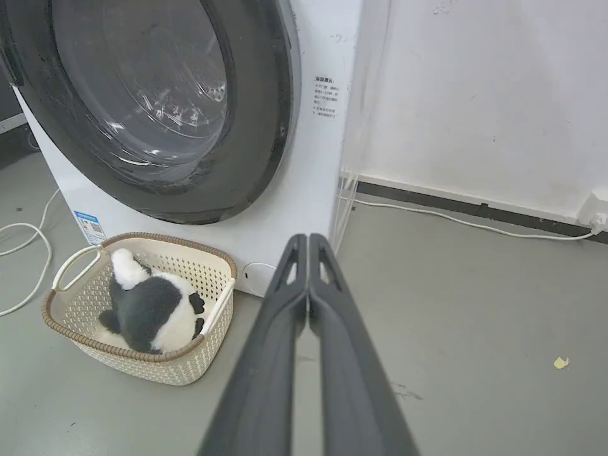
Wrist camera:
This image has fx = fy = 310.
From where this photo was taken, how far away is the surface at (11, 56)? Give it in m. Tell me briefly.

I'd say 0.439 m.

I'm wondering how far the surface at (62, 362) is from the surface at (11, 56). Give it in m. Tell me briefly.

Somewhere around 0.534 m.

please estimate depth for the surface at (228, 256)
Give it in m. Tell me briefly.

Its depth is about 0.598 m.

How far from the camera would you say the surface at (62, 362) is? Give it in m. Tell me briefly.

Maybe 0.573 m.

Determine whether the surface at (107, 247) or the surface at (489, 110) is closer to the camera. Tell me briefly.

Should be the surface at (107, 247).

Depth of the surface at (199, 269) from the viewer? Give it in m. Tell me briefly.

The surface at (199, 269) sits about 0.637 m away.

